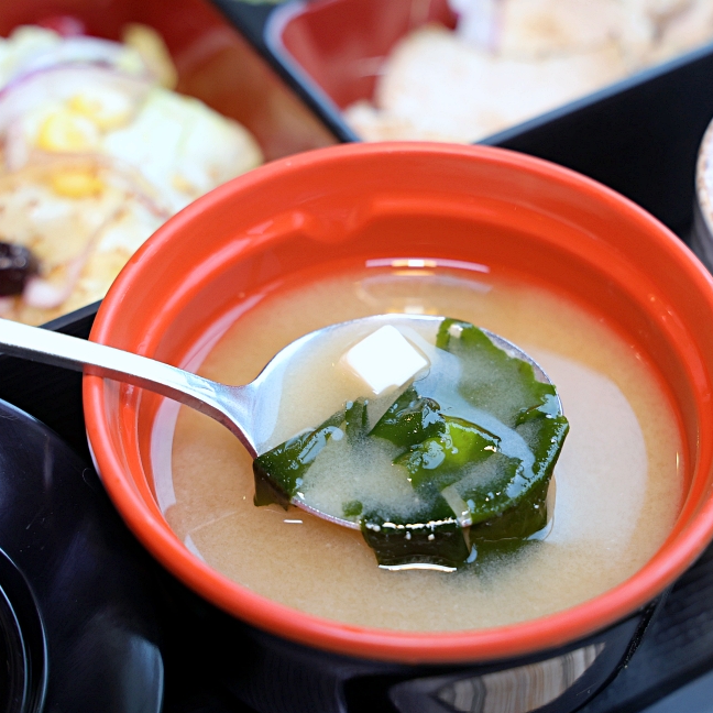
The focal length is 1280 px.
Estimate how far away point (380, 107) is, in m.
0.38
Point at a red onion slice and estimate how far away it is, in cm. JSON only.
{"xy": [0, 128], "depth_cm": 31.5}
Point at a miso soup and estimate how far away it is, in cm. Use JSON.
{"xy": [338, 561], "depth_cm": 20.8}
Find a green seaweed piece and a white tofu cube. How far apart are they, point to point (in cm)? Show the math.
Green seaweed piece: pixel (302, 454), depth ≈ 21.3 cm
White tofu cube: pixel (384, 359), depth ≈ 22.4 cm
Difference across the image ≈ 2.1 cm
Depth difference = 22.4 − 21.3 = 1.1 cm
Total distance = √(difference across the image² + depth difference²) = √(2.1² + 1.1²) = 2.4 cm
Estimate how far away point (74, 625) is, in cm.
19.8
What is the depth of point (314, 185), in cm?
23.4
